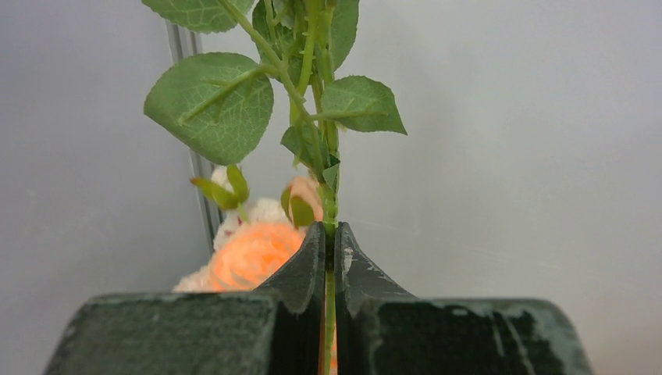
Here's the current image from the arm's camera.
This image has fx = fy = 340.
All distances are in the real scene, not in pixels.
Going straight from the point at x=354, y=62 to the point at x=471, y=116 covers 0.162 m.
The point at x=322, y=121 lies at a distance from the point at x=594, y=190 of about 0.432 m.
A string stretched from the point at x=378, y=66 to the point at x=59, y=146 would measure 0.373 m.
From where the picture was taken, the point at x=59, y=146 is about 0.361 m away.
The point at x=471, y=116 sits 0.416 m from the camera.
